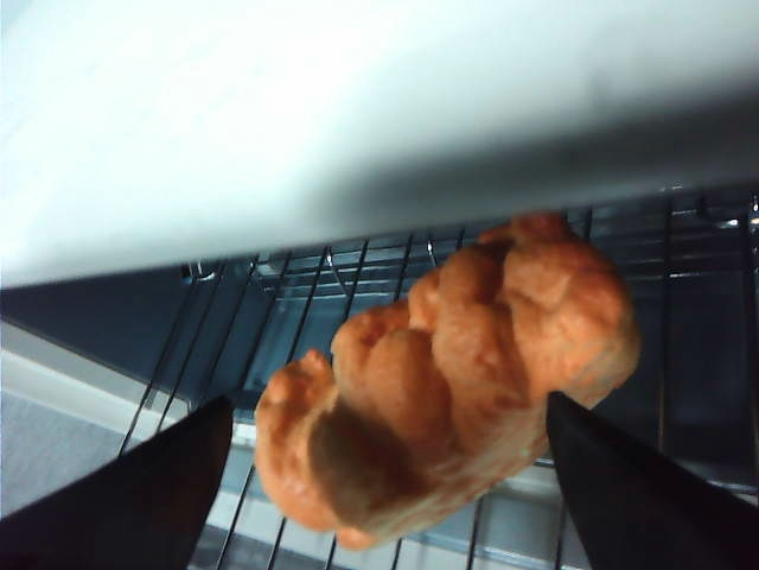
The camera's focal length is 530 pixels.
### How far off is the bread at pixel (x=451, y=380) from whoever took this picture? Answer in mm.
Estimated at 121 mm.

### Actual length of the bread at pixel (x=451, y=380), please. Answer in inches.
I'd say 3.9 in.

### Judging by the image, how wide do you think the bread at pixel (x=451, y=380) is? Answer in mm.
Roughly 54 mm.

